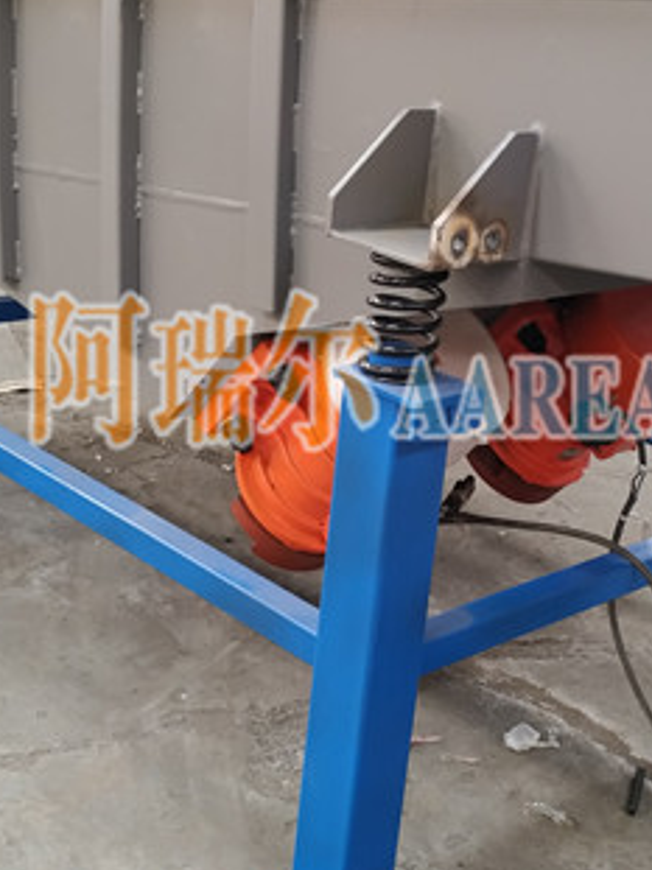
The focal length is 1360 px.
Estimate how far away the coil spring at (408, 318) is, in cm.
172.4
